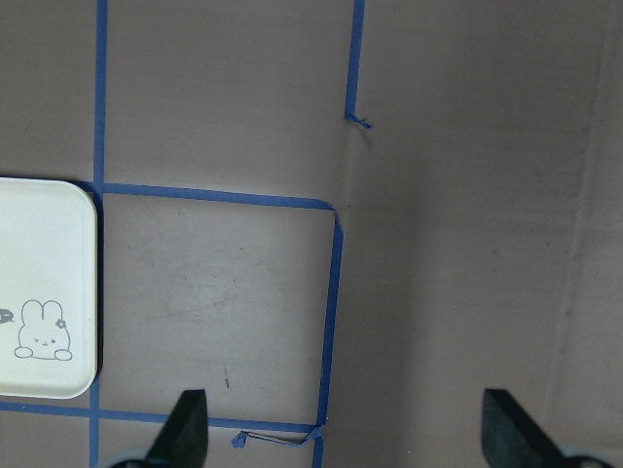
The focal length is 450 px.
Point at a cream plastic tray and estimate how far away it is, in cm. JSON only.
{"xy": [49, 223], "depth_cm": 44.9}
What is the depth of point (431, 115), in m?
0.44
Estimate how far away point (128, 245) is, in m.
0.45
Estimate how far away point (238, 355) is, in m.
0.47
